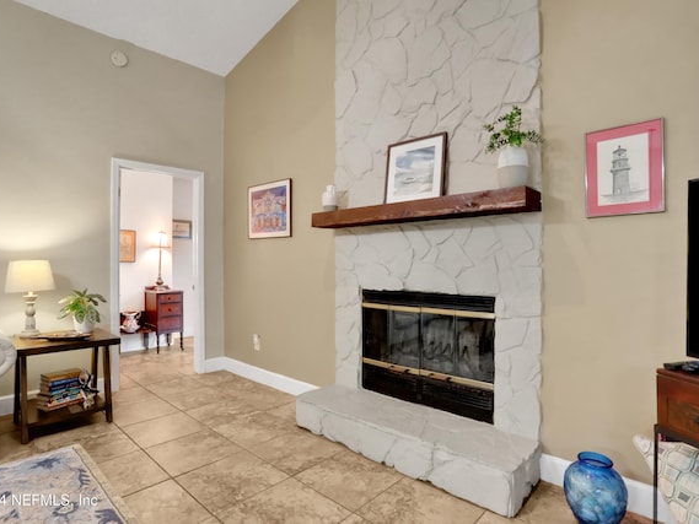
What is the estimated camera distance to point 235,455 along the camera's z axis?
2.47 m

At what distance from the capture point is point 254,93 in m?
4.03

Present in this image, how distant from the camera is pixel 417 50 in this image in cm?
273

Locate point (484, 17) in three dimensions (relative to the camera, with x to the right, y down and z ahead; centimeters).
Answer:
(82, -149, 238)

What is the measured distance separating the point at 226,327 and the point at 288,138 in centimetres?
217

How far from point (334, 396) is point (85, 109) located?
3.31m

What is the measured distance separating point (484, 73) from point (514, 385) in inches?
74.1

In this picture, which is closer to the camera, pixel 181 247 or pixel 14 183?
pixel 14 183

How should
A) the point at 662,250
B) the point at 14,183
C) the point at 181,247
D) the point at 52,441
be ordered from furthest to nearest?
the point at 181,247, the point at 14,183, the point at 52,441, the point at 662,250

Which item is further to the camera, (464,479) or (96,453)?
(96,453)

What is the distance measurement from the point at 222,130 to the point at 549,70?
11.3 feet

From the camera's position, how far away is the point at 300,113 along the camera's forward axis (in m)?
3.57

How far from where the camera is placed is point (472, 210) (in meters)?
2.18

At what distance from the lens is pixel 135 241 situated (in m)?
5.44

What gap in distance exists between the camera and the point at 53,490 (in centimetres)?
191

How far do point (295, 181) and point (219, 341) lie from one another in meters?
2.05

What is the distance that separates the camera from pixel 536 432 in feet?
7.16

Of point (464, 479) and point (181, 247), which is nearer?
point (464, 479)

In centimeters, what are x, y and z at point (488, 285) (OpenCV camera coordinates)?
(85, 14, 238)

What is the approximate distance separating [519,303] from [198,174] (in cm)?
348

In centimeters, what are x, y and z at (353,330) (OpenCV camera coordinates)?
(3, 55, 312)

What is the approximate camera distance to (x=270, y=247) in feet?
12.6

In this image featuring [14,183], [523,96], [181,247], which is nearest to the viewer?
[523,96]
